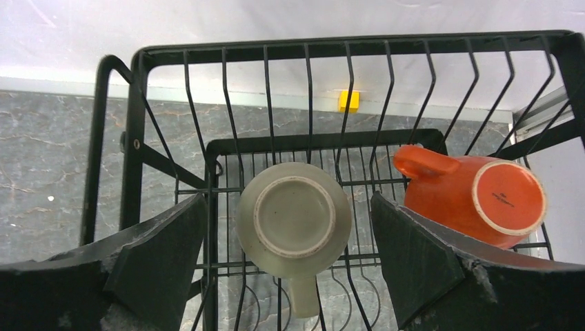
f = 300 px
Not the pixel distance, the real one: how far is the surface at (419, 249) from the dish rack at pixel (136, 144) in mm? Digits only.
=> 148
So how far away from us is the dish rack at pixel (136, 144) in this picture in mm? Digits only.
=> 163
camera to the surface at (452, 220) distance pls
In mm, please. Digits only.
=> 158
